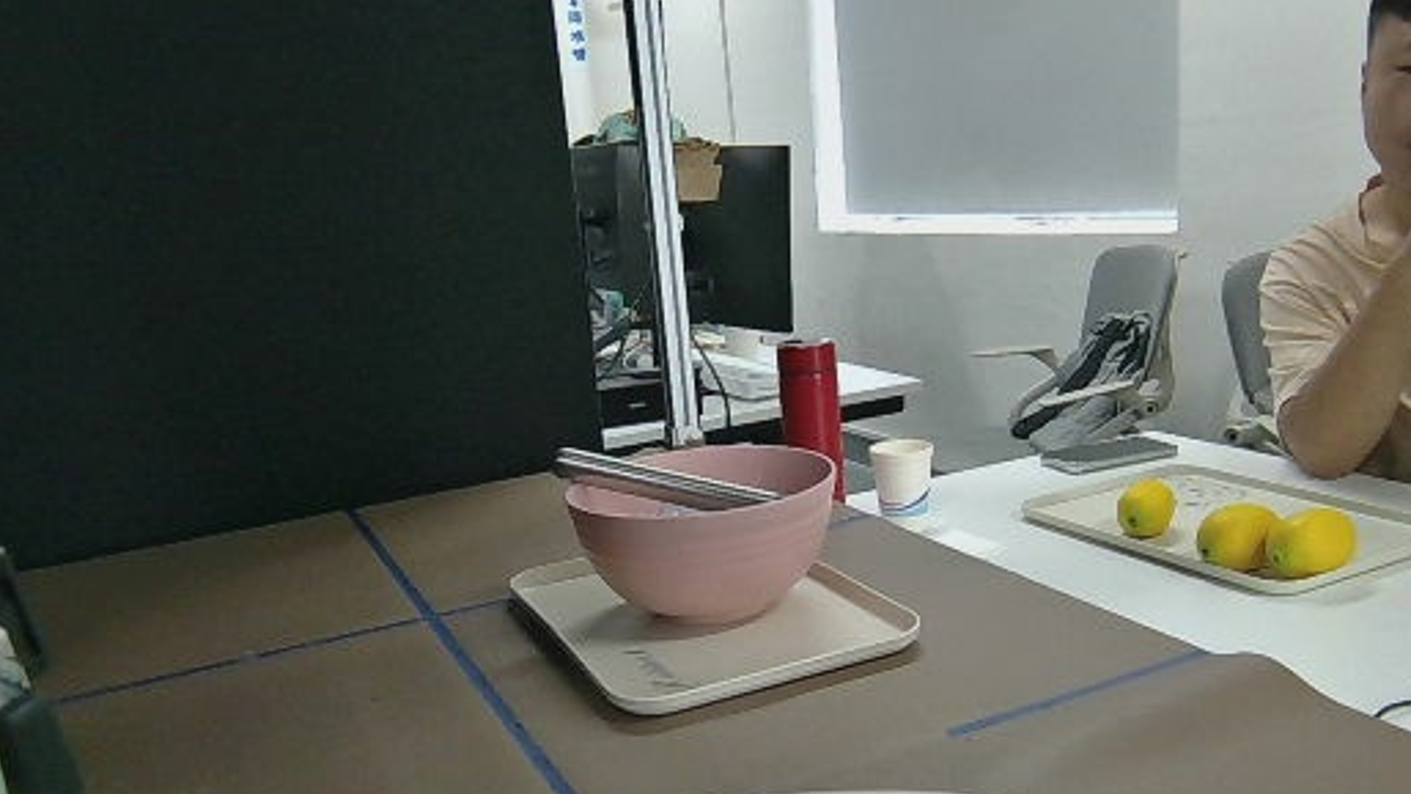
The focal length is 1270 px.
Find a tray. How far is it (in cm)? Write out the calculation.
Pixel: (651, 666)
Endpoints: (551, 634), (908, 642)
Size in the image = √((908 - 551)² + (642 - 634)²) = 357 px
Real size ≈ 24.7 cm
Depth = focal length × real size / size in the image = 1270 × 24.7 / 357 = 87.9 cm
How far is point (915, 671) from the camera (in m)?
0.805
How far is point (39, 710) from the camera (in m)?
0.236
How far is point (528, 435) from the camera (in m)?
1.441
